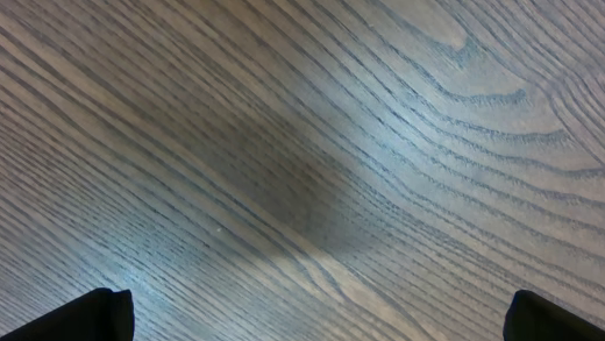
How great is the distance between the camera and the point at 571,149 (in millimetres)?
189

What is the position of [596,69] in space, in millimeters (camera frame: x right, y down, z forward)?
(142, -49, 182)

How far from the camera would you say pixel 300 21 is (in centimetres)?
17.0

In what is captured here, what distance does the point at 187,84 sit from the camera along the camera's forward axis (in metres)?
0.173

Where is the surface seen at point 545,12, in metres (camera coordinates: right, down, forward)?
(0.113, -0.074, 0.175)

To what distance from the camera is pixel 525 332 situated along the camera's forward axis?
0.265 feet

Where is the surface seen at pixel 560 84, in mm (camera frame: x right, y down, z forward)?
(125, -42, 182)

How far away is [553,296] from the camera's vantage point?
0.677 ft

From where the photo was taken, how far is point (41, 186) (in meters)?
0.178

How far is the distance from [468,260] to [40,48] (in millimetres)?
230

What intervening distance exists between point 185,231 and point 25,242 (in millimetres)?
78

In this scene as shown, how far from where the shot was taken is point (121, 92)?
0.172 m

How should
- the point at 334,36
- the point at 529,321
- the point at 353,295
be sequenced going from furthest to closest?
the point at 353,295
the point at 334,36
the point at 529,321

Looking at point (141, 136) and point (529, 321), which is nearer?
point (529, 321)

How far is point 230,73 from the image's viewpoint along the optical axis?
173mm

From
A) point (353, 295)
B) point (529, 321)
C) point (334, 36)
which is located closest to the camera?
point (529, 321)

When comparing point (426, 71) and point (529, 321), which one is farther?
point (426, 71)

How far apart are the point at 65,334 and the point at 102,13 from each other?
0.139m

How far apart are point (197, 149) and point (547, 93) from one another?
6.74 inches

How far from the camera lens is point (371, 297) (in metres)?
0.199

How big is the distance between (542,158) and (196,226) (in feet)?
0.581

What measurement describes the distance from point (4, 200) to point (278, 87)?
0.141 m
